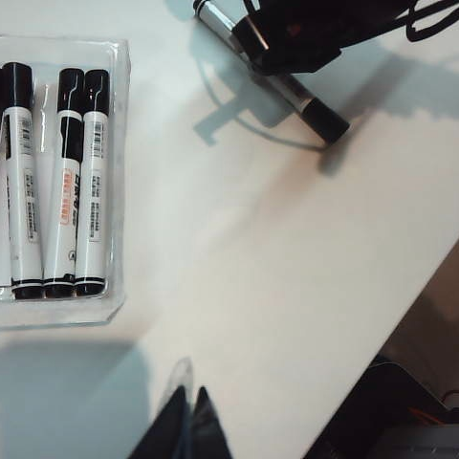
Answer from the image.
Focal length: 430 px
forward fingertip travel left to the packaging box @ <115, 173> (inches): 6.9
hand lateral shift for the packaging box @ <115, 173> (inches; use signs: + is right): -2.4
